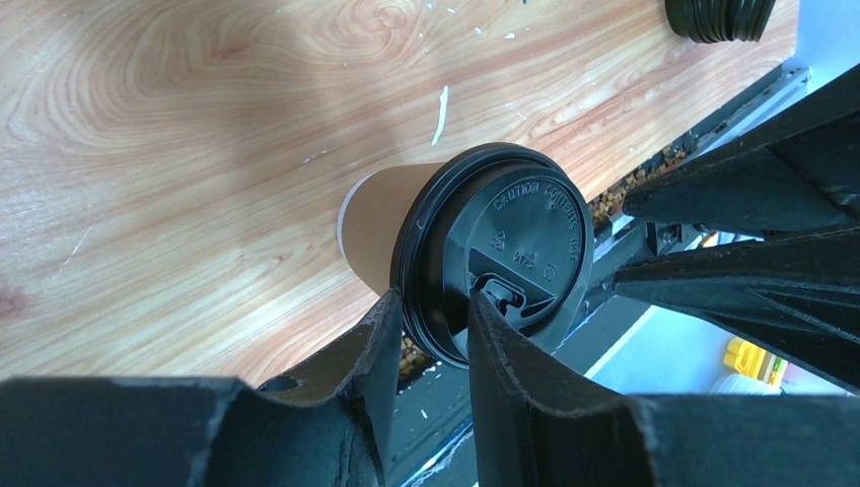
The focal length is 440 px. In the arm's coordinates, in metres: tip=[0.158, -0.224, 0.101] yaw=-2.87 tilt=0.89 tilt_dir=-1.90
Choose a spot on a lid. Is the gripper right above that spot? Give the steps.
Lid: at (497, 237)
Spot straight below the gripper: (433, 299)
Offset right in the picture ≈ 0.024 m
Offset up in the picture ≈ 0.019 m
Picture right, in the arm's axes = (cos(yaw), sin(yaw)) = (cos(-2.87), sin(-2.87)) = (-0.963, -0.268)
Picture up, in the arm's axes = (-sin(yaw), cos(yaw)) = (0.268, -0.963)
Move = offset right * picture right + offset up * picture up = 0.024 * (-0.963, -0.268) + 0.019 * (0.268, -0.963) = (-0.018, -0.025) m
New position = tip + move = (0.158, -0.224) + (-0.018, -0.025) = (0.140, -0.249) m
Distance to move = sqrt((-0.018)^2 + (-0.025)^2) = 0.031 m
Lined up (within 0.02 m)? 0.031 >= 0.02, so no
